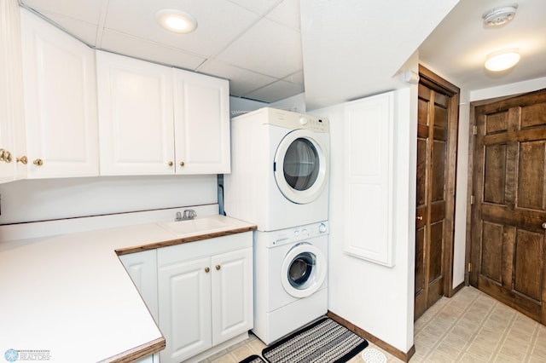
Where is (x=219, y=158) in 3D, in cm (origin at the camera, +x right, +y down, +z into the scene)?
(-46, -20, 217)

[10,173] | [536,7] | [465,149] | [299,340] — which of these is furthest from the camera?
[465,149]

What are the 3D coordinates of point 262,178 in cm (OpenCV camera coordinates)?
(-8, -2, 190)

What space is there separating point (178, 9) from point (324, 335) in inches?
95.2

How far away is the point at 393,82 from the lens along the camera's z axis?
1671 millimetres

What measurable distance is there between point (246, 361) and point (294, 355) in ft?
1.13

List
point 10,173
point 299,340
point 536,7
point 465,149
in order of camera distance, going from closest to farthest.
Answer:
point 10,173 < point 536,7 < point 299,340 < point 465,149

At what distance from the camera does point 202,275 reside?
5.71ft

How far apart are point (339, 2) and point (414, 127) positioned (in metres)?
0.99

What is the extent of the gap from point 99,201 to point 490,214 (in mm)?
3617

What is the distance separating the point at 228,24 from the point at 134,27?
1.73 ft

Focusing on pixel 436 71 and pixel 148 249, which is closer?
pixel 148 249

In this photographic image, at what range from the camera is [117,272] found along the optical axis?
3.55 feet

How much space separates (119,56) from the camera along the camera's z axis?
1694 millimetres

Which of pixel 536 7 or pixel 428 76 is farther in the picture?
pixel 428 76

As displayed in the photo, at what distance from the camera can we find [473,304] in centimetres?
249

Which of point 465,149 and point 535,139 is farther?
point 465,149

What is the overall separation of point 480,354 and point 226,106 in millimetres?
2721

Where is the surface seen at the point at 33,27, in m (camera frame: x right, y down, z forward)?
(-1.19, -0.76, 1.25)

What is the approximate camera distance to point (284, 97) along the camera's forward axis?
8.98ft

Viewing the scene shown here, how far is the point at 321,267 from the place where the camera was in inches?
87.7

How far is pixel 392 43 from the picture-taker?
1382 mm

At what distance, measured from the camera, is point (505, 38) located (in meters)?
1.61
